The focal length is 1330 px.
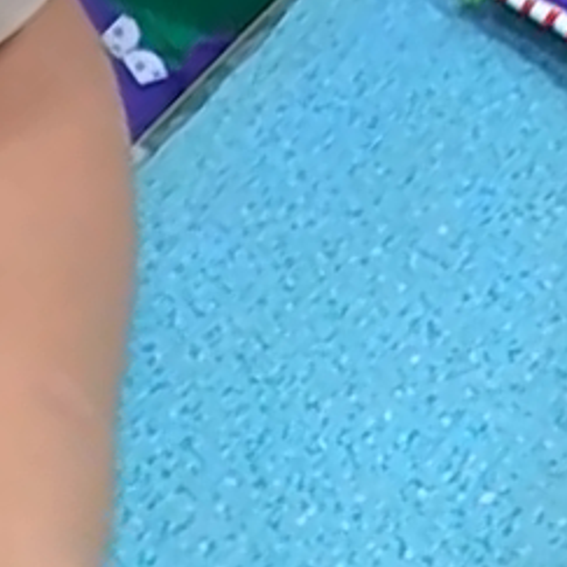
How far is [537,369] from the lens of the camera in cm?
30.8

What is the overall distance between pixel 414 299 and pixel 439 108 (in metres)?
0.07

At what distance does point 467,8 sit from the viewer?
1.320ft

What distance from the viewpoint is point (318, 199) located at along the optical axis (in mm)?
358

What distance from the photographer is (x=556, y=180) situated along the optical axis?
0.35 metres

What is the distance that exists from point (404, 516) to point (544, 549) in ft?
0.10

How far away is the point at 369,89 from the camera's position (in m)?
0.38

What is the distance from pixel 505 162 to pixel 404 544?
12.3 centimetres

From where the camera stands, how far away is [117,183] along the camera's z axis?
0.976 ft

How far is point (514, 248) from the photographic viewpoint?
33.7 centimetres

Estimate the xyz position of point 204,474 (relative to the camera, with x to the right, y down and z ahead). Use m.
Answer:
(-0.018, 0.044, 0.302)

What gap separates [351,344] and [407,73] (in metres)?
0.10

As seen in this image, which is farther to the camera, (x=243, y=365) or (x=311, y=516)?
(x=243, y=365)

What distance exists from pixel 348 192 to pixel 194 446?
8.8cm

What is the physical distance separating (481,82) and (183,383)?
12.9 centimetres

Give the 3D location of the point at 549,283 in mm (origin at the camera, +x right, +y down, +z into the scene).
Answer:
(66, 0, 327)

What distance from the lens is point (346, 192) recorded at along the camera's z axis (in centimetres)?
35.8

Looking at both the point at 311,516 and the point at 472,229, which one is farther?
the point at 472,229

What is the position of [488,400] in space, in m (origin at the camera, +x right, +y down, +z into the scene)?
(0.048, 0.027, 0.304)

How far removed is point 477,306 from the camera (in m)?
0.32
